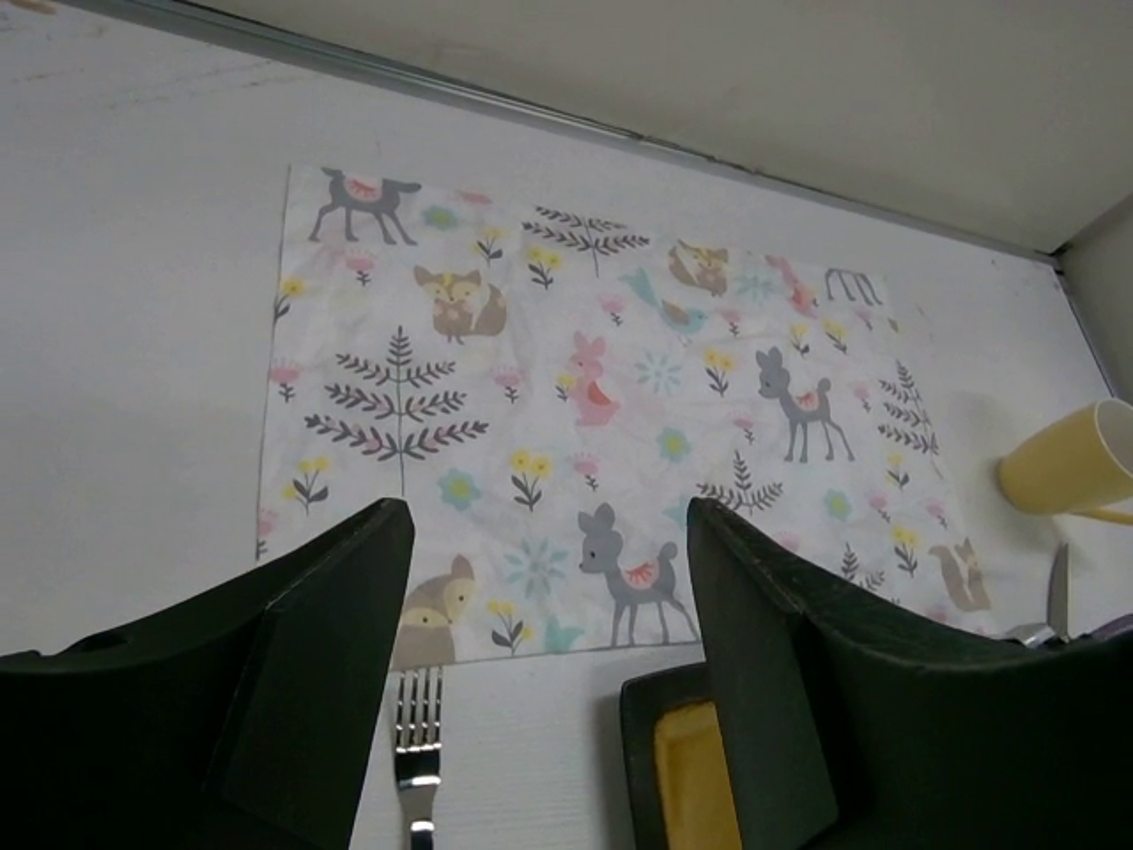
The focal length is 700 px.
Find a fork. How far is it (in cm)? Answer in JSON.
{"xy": [418, 691], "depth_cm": 37.2}
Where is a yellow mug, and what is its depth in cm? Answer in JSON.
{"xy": [1071, 468], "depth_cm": 56.3}
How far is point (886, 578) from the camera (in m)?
0.523
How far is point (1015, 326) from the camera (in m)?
0.752
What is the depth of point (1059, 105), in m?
0.679
